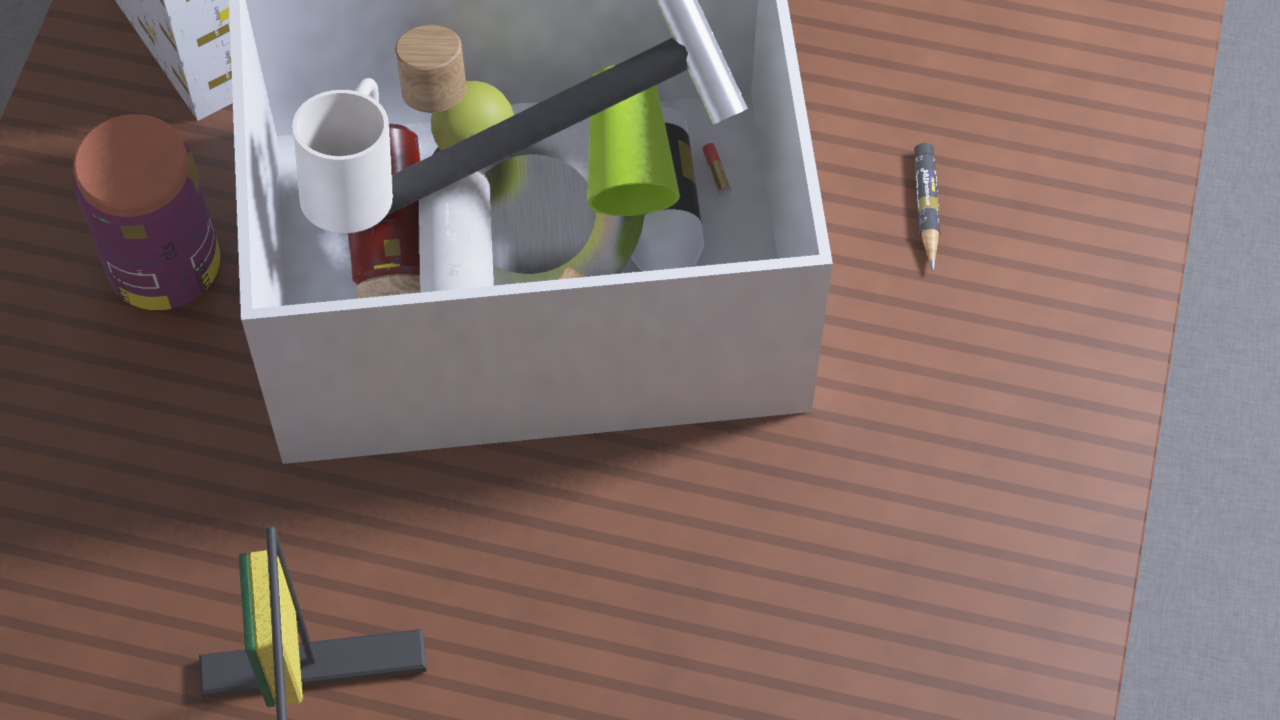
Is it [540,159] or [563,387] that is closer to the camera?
[563,387]

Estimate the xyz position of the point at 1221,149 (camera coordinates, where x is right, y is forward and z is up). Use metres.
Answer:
(0.705, 2.969, 0.255)

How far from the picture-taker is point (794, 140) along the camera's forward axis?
174.0cm

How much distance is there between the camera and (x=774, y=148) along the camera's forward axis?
1866mm

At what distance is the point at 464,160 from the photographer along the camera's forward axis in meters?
1.767

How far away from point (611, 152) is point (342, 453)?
0.301 meters

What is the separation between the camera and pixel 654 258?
1861 millimetres

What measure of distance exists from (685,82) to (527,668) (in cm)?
50.5

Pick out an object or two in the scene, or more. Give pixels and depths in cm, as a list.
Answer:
- cylinder (431, 68): 179.9 cm
- battery (716, 168): 194.2 cm

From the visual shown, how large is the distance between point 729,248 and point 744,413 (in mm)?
148

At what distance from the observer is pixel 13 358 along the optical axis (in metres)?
1.875

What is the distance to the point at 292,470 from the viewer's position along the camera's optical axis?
1830mm

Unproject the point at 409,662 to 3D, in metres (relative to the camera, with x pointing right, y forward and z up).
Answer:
(-0.164, 1.744, -0.216)

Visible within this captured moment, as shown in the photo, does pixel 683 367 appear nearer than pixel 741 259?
Yes

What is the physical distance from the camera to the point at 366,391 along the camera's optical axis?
174.7 centimetres

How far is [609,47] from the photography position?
75.30 inches

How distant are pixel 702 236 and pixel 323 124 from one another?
311mm
